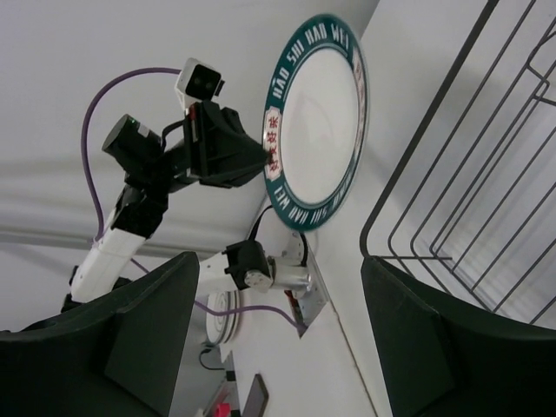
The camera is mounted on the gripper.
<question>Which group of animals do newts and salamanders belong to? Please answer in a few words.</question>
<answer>The amphibians</answer>
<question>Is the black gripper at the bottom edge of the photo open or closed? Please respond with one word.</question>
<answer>Open</answer>
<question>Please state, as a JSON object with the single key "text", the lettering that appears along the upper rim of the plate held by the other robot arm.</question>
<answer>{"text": "HAO SHI HAO WEI"}</answer>
<question>The point at column 325, row 221 is less than 400 millimeters from camera, true? Answer in JSON.</question>
<answer>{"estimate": true}</answer>
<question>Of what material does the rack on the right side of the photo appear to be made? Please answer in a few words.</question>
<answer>Metal wire</answer>
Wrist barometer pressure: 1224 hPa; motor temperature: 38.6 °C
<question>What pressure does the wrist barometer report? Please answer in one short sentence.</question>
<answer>The wrist barometer reports a pressure of 1224 hPa.</answer>
<question>Which is the more faraway one, the rack seen at column 486, row 174 or the teal plate seen at column 317, row 122? Answer in JSON.</question>
<answer>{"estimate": "rack"}</answer>
<question>Hey, which is nearer the camera, the point at column 349, row 71 or the point at column 247, row 46? Answer in JSON.</question>
<answer>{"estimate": "point at column 349, row 71"}</answer>
